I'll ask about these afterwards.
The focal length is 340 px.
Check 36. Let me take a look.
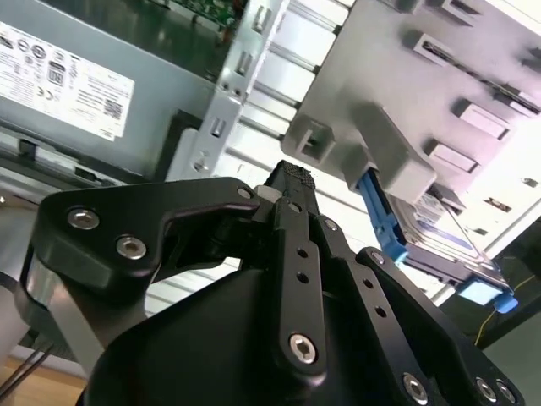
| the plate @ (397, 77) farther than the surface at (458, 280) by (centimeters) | 6.2 |
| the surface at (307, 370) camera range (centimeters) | 6.1 |
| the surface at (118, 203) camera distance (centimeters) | 8.3 |
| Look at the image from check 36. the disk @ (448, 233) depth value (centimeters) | 28.9 |
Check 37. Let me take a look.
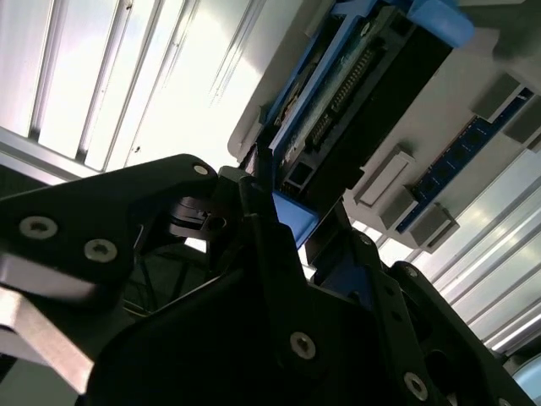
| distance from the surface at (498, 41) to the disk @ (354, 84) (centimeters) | 5.7 |
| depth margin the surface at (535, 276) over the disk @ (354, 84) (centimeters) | 23.6 |
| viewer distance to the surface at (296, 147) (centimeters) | 12.7 |
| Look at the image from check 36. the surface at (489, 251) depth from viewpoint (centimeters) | 44.1 |
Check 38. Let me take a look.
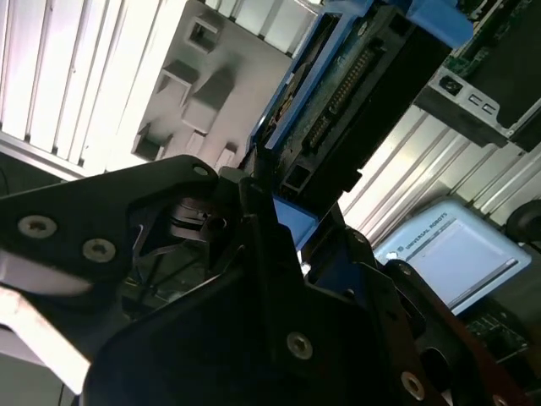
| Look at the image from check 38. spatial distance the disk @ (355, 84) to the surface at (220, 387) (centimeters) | 9.7 |
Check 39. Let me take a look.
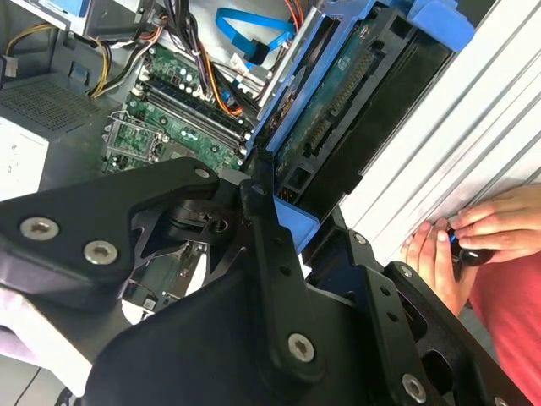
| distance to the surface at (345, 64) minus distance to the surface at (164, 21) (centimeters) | -25.0 |
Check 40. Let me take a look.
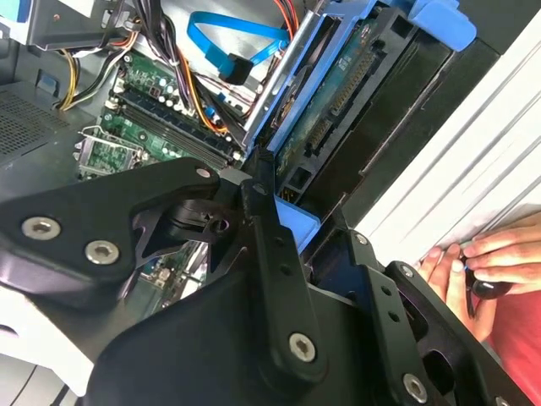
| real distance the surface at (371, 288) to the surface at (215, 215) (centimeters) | 5.4 |
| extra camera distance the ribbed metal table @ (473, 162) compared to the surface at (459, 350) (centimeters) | 29.9 |
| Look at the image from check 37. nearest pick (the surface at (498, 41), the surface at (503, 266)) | surface at (498, 41) |
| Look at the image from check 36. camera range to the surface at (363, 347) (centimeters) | 7.9 |
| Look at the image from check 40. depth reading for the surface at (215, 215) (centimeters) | 11.1 |
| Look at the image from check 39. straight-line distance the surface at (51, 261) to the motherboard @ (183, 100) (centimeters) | 38.4 |
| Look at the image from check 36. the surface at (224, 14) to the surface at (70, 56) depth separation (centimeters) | 11.0 |
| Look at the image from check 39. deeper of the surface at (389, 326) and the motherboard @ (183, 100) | motherboard @ (183, 100) |
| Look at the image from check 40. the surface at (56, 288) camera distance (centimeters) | 6.3 |
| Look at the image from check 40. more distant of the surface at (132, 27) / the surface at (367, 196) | surface at (132, 27) |
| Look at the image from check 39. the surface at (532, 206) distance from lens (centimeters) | 42.5 |
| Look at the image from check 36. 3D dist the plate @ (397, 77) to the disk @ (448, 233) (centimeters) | 15.5 |
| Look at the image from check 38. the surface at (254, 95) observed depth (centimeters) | 43.8 |
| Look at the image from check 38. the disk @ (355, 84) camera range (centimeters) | 11.2 |
